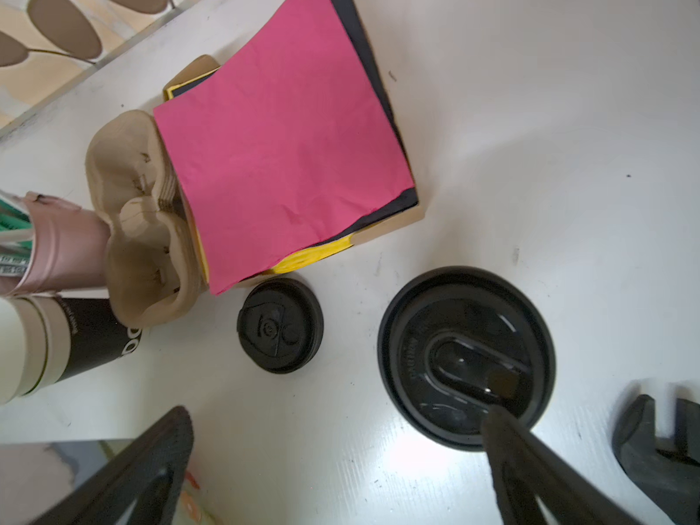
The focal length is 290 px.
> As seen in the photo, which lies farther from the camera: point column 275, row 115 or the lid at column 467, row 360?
point column 275, row 115
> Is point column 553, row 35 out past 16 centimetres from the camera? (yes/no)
yes
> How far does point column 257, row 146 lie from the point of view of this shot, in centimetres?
27 centimetres
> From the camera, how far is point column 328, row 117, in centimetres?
25 centimetres
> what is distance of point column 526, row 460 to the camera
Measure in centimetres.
8 centimetres
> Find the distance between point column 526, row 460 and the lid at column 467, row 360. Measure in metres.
0.07 metres
